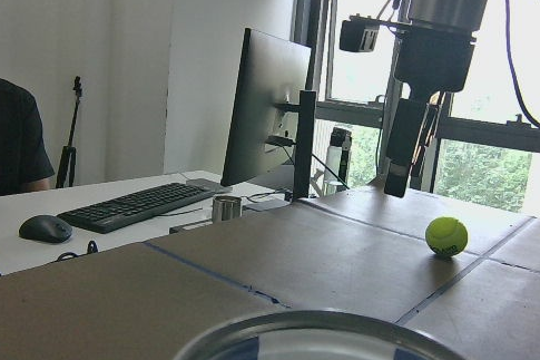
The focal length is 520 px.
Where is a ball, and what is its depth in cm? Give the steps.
Pixel: (447, 234)
Edges: (432, 221), (461, 250)
Apparent size = sqrt((461 - 432)**2 + (250 - 221)**2) = 41 px
Physical size ~ 6.5 cm
Depth = focal length * physical size / apparent size = 520 * 6.5 / 41 = 82.4 cm
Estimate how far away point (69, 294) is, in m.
0.593
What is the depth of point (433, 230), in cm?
85.1
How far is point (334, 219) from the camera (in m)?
1.022
